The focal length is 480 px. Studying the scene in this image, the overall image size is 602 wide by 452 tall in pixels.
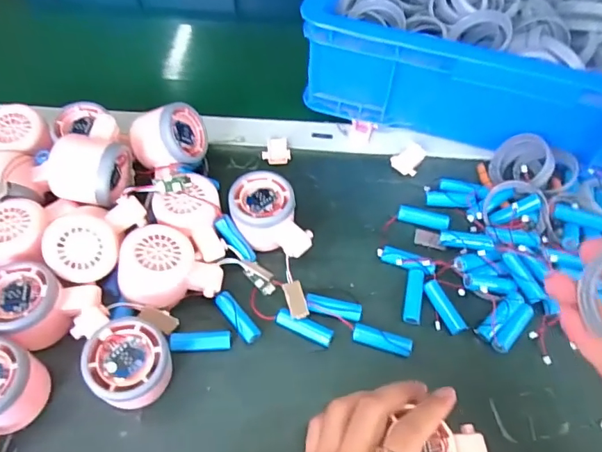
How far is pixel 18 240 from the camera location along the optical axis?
0.399m

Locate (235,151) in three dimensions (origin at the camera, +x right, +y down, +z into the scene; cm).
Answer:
(-7.2, -8.1, 52.1)

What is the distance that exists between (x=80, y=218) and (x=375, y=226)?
26.8 centimetres

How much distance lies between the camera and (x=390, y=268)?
1.472ft

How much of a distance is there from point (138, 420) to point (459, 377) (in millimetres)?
257

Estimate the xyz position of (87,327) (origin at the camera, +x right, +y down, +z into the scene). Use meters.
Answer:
(-0.164, 0.078, 0.368)

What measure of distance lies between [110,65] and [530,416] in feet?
2.375

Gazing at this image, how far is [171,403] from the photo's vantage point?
37.4cm

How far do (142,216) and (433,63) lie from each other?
299 millimetres

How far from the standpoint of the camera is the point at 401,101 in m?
0.517

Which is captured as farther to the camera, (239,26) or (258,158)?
(239,26)

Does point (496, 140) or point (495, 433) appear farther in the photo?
point (496, 140)

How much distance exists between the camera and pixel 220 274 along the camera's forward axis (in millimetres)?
416

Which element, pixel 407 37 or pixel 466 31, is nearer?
pixel 407 37

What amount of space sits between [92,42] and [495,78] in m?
0.594

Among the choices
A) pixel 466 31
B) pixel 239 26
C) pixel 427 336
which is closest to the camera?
pixel 427 336

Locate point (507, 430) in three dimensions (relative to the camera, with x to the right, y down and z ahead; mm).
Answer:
(163, 161, 377)

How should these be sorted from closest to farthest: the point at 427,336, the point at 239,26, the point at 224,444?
the point at 224,444 → the point at 427,336 → the point at 239,26

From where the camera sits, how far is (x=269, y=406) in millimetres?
377

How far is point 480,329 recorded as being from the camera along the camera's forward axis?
40.6 centimetres

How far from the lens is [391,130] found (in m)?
0.542

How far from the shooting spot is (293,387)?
15.09 inches

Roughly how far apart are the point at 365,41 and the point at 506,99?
17.0 cm
